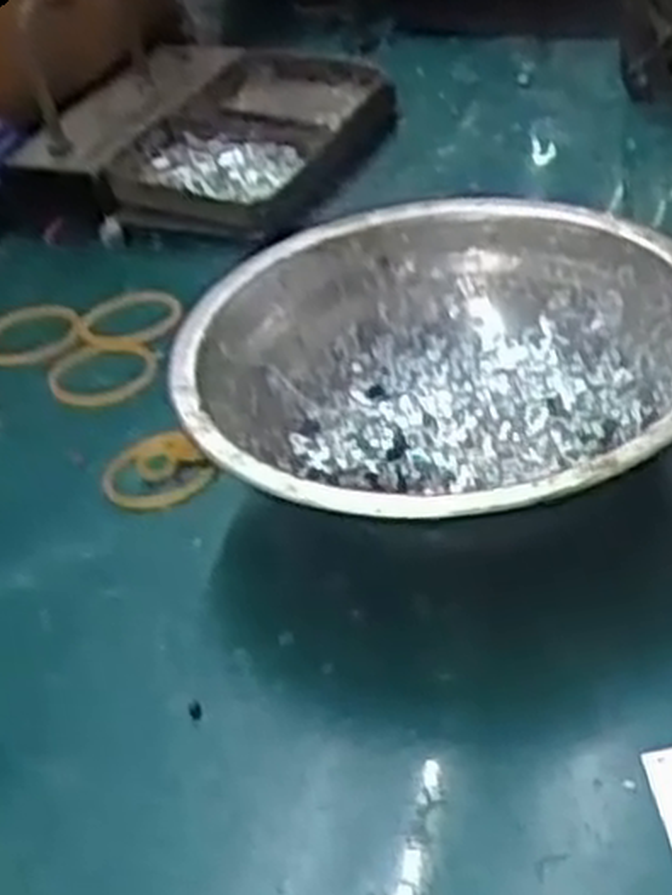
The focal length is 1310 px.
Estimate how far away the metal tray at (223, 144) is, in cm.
46.9
